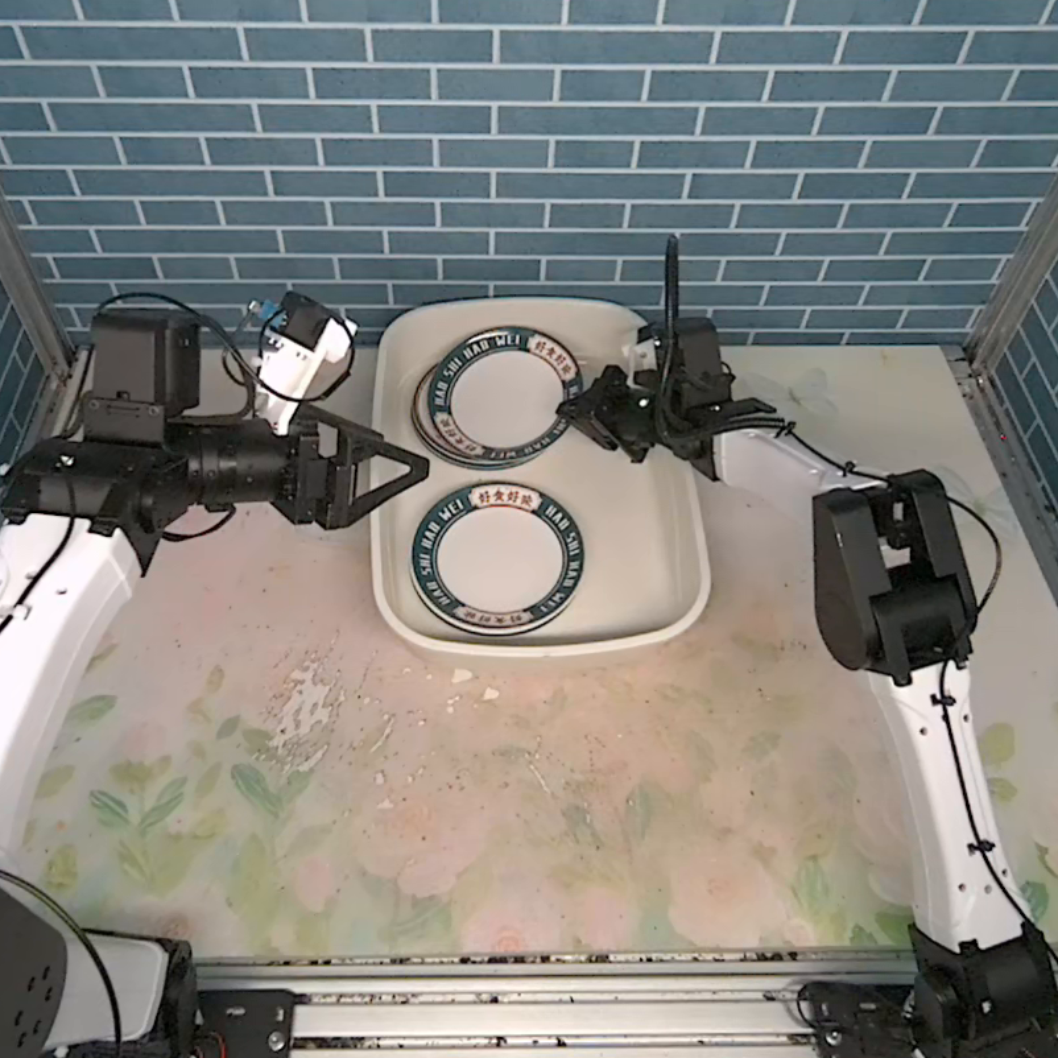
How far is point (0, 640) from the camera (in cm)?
46.8
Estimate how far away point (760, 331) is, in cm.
126.3
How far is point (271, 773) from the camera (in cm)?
89.4
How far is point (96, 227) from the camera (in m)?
1.13
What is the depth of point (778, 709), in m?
0.94
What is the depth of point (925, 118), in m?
1.03
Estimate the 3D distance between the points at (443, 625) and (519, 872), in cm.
23.9
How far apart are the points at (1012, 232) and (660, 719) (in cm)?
71.9
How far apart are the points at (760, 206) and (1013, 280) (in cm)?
34.1
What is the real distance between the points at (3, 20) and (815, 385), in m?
0.98
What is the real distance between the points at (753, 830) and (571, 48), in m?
0.75
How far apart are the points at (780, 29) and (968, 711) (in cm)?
65.2
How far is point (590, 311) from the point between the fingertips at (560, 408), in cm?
13.2
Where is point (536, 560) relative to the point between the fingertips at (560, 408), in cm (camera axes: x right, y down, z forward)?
-3.2, 16.2, -8.8
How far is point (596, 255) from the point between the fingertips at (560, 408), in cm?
19.7
